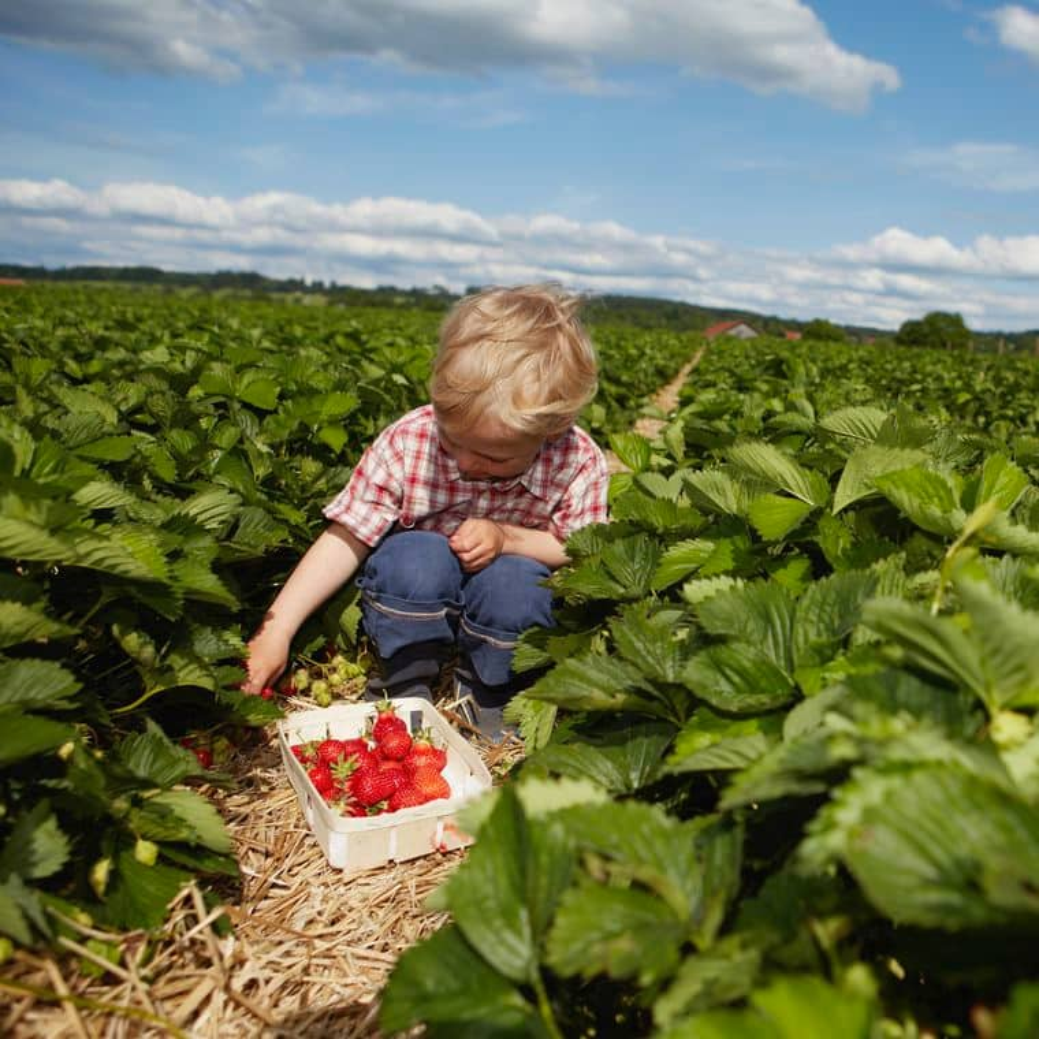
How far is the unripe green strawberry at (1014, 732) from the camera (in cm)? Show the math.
Edges: (988, 730), (1034, 730)
Actual span ≈ 4.3 cm
Apparent span = 1034 − 988 = 46 px
Focal length ≈ 890 px
Distance from the camera = focal length × actual span / apparent span = 890 × 4.3 / 46 = 83.2 cm
